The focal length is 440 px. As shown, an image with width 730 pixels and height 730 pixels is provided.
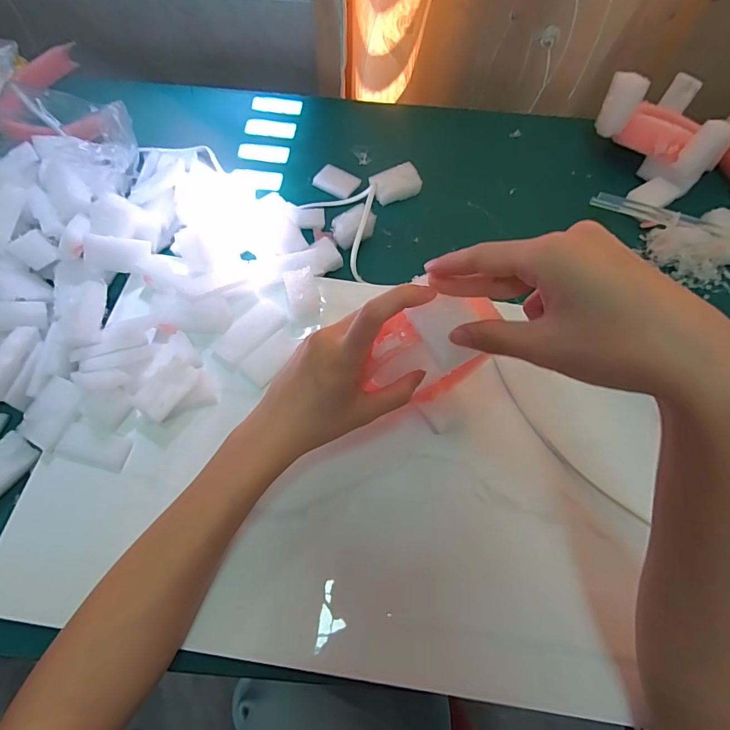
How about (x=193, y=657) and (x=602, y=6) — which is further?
(x=602, y=6)

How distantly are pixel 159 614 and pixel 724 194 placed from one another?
661 mm

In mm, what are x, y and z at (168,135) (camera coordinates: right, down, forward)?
(-214, -250, 481)

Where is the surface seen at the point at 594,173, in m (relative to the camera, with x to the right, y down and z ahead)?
(0.258, -0.215, 0.496)

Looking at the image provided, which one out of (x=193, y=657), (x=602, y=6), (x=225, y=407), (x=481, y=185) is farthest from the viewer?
(x=602, y=6)

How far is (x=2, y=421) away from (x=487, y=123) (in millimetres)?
578

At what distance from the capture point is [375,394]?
0.280 metres

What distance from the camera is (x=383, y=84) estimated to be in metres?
0.541

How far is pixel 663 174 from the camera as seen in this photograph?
0.466 m

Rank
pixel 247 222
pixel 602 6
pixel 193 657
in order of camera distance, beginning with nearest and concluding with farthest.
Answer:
pixel 193 657, pixel 247 222, pixel 602 6

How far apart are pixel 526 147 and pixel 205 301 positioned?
410 millimetres

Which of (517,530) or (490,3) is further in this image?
(490,3)

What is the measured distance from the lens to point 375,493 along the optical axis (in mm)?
320

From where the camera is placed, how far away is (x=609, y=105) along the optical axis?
47.1 centimetres

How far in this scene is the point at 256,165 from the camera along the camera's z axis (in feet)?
1.600

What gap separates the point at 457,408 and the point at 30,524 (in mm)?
318

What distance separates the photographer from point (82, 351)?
34.2 cm

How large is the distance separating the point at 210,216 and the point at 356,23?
11.42 inches

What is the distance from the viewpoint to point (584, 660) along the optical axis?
10.75 inches

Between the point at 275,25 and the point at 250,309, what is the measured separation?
1.502 ft

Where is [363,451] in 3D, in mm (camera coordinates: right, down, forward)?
(-1, 65, 332)

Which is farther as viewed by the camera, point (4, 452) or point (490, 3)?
point (490, 3)

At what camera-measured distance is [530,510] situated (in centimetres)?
31.7
